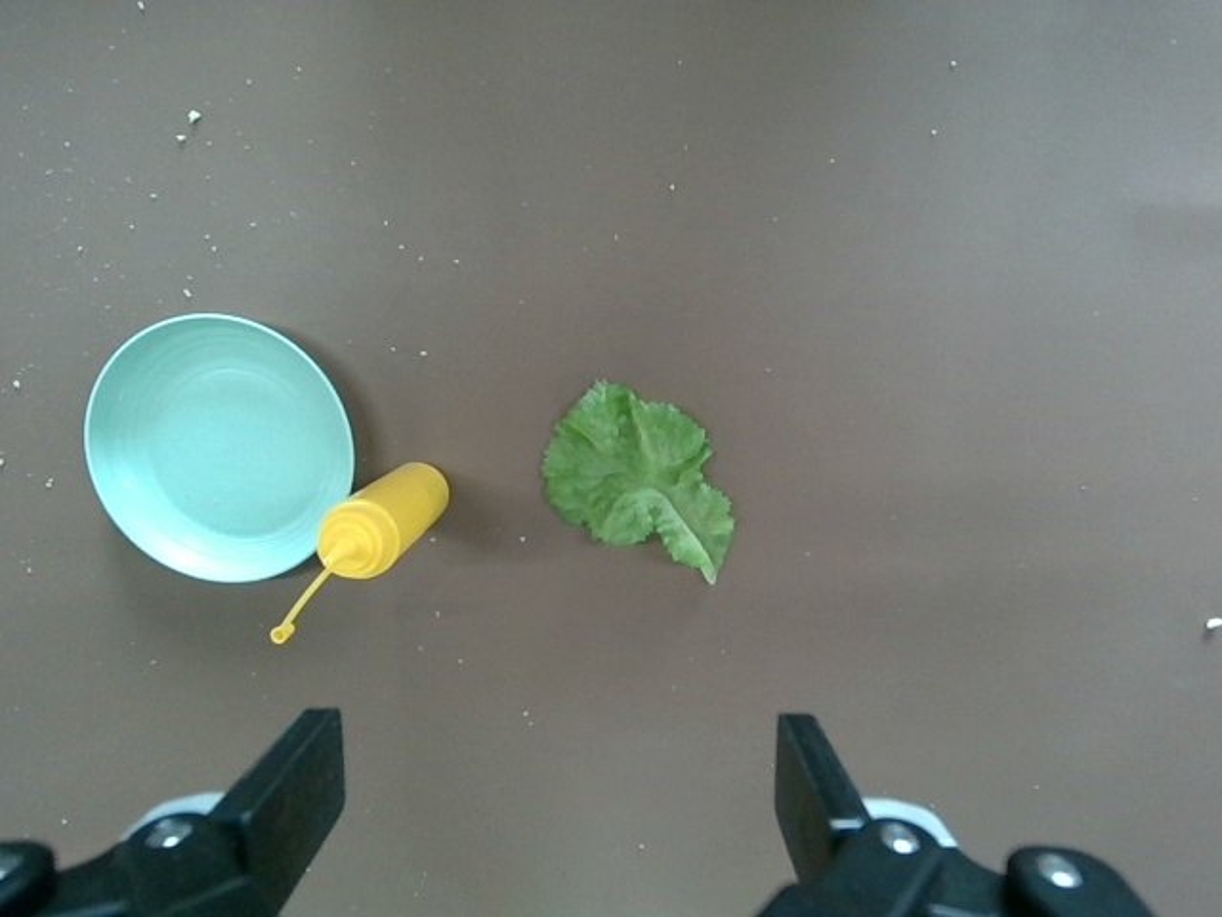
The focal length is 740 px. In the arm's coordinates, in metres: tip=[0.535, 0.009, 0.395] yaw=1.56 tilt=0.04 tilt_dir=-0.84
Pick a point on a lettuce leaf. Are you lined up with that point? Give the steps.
Lettuce leaf: pixel (625, 457)
Where the gripper would land: (611, 468)
Error right in the image ≈ 0.011 m
Error up in the image ≈ 0.008 m
Image right, in the arm's axes = (cos(yaw), sin(yaw)) = (cos(1.56), sin(1.56)) = (0.011, 1.000)
Image up, in the arm's axes = (-sin(yaw), cos(yaw)) = (-1.000, 0.011)
Move = error right × image right + error up × image up = 0.011 × (0.011, 1.000) + 0.008 × (-1.000, 0.011) = (-0.008, 0.011) m
New position = tip + move = (0.535, 0.009) + (-0.008, 0.011) = (0.527, 0.020) m
Length of the move = √((-0.008)² + 0.011²) = 0.014 m
Lined up (within 0.02 m)? 0.014 < 0.02, so yes
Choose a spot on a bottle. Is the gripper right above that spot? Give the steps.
Bottle: pixel (371, 526)
Where the gripper would land: (611, 468)
Error right in the image ≈ -0.132 m
Error up in the image ≈ -0.010 m
Image right, in the arm's axes = (cos(yaw), sin(yaw)) = (cos(1.56), sin(1.56)) = (0.011, 1.000)
Image up, in the arm's axes = (-sin(yaw), cos(yaw)) = (-1.000, 0.011)
Move = error right × image right + error up × image up = -0.132 × (0.011, 1.000) + (-0.010) × (-1.000, 0.011) = (0.009, -0.132) m
New position = tip + move = (0.535, 0.009) + (0.009, -0.132) = (0.544, -0.123) m
Length of the move = √(0.009² + (-0.132)²) = 0.132 m
Lined up (within 0.02 m)? 0.132 ≥ 0.02, so no
